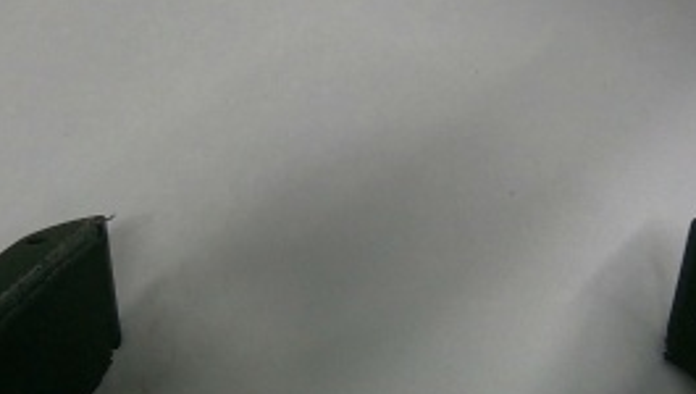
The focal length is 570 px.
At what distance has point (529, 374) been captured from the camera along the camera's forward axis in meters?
0.105

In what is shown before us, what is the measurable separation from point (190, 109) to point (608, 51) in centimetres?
9.8

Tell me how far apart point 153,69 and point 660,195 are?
115 mm

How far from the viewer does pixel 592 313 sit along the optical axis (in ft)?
0.358

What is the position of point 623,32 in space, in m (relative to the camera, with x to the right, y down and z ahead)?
(0.066, -0.040, 0.138)

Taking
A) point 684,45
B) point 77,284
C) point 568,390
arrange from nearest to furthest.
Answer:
1. point 77,284
2. point 568,390
3. point 684,45

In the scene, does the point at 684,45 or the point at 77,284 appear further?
the point at 684,45

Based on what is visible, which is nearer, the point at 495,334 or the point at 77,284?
the point at 77,284

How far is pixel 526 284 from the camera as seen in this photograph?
0.112m

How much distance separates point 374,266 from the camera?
113 mm

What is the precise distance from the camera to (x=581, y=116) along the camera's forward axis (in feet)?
0.417

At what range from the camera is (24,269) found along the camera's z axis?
0.072m

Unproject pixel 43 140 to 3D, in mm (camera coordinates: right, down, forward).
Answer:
(-67, -12, 124)

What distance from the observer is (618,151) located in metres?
0.124

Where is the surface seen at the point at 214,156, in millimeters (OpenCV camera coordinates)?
(-29, -9, 123)

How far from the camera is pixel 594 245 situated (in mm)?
115

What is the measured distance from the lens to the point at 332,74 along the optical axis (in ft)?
0.430

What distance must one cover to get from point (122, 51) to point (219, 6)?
2.6 cm

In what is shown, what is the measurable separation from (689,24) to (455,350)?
100mm

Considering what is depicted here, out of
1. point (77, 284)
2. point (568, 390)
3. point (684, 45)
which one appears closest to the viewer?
point (77, 284)

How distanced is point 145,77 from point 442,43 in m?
0.070

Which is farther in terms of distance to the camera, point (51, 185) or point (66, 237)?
point (51, 185)

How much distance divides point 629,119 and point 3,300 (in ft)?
0.405
